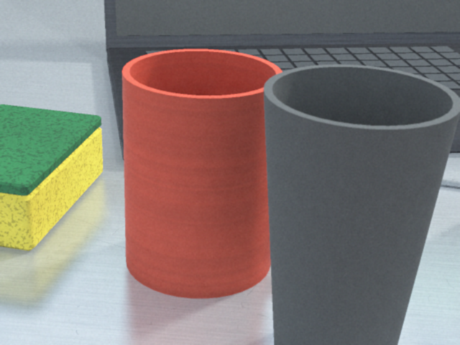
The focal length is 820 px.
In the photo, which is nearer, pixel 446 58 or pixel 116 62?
pixel 116 62

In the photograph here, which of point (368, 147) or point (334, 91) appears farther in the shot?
point (334, 91)

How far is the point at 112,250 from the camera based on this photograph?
0.40 meters

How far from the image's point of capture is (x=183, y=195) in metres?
0.34

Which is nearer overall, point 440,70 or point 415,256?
point 415,256

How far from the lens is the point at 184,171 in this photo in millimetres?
336

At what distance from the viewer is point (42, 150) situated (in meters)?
0.41

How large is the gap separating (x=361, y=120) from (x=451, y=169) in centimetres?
20.2

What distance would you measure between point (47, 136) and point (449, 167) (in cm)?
24.4

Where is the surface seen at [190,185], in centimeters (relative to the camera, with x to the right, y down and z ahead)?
(-1.7, 0.5, 33.9)

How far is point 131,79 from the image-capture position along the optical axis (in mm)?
341

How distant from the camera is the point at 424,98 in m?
0.30

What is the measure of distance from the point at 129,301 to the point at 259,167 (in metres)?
0.08

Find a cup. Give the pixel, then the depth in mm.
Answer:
(351, 197), 267 mm

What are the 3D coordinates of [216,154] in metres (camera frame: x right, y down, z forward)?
(-0.005, -0.007, 0.333)

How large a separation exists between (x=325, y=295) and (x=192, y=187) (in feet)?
0.26

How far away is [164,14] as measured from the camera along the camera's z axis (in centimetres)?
68.4

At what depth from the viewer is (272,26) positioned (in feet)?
2.30
